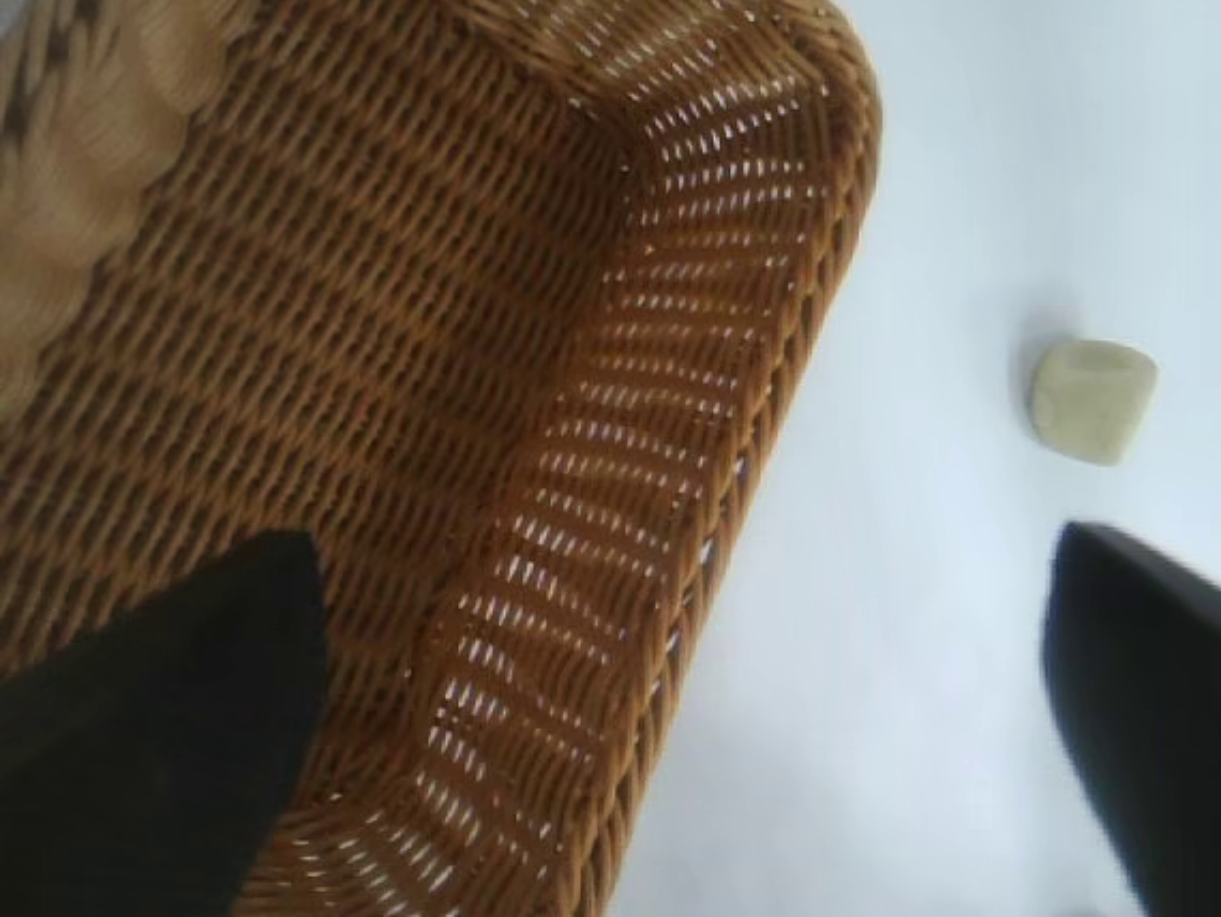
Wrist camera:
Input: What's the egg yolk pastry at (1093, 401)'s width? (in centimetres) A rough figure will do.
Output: I'd estimate 5 centimetres.
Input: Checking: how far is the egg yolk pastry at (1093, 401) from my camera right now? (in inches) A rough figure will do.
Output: 20 inches or so.
